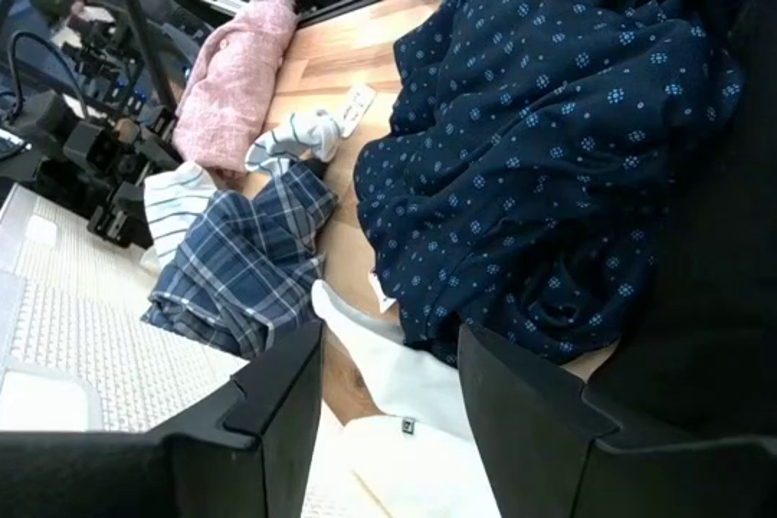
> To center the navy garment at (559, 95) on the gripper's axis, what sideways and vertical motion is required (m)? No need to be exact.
To center the navy garment at (559, 95) on the tool axis, the gripper moves 0.07 m to the right and 0.06 m up.
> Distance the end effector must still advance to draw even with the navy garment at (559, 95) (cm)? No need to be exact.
9 cm from the fingertips.
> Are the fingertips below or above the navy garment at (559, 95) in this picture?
The fingertips appear below the navy garment at (559, 95) in the picture.
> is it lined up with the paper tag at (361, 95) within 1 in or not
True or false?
False
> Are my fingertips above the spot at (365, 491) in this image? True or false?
True.
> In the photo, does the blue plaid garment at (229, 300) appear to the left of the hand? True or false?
True
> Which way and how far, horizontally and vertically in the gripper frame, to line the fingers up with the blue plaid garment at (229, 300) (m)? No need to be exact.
Shift 0.09 m to the left and 0.08 m down.
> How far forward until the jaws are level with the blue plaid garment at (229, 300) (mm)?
That'd be 196 mm.
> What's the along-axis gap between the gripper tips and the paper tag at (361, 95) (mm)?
369 mm more.
